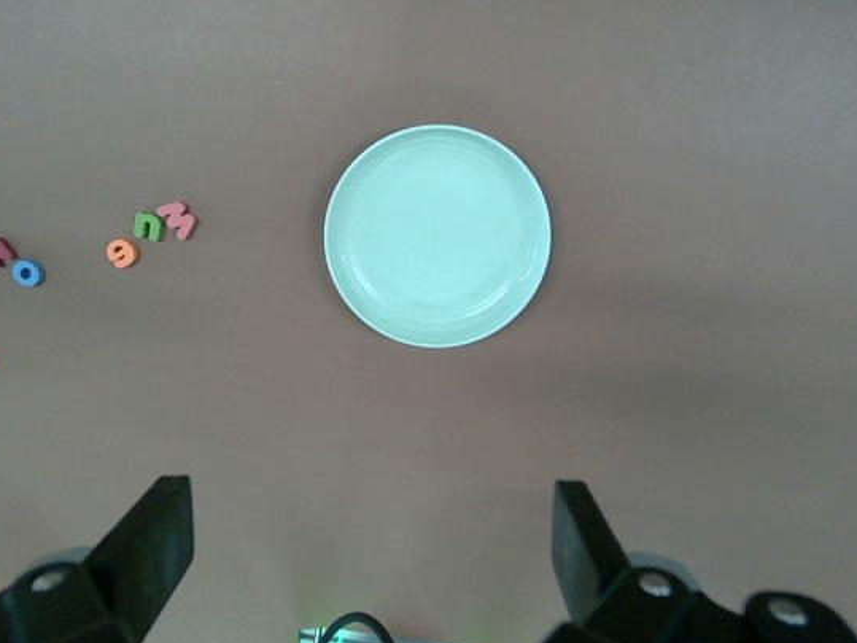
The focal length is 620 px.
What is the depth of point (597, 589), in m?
0.114
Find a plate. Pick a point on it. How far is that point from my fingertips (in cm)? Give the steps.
Where the fingertips would meet: at (378, 494), depth ≈ 16.4 cm
Plate: at (438, 215), depth ≈ 55.3 cm
Ahead = object depth - fingertip depth = 55.3 - 16.4 = 38.9 cm
Right of the fingertips ≈ 2.8 cm
Down from the fingertips ≈ -10.8 cm
Distance = √(ahead² + right² + down²) = √(38.9² + 2.8² + (-10.8)²) = 40.5 cm
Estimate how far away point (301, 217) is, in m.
0.562
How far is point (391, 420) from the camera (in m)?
0.609
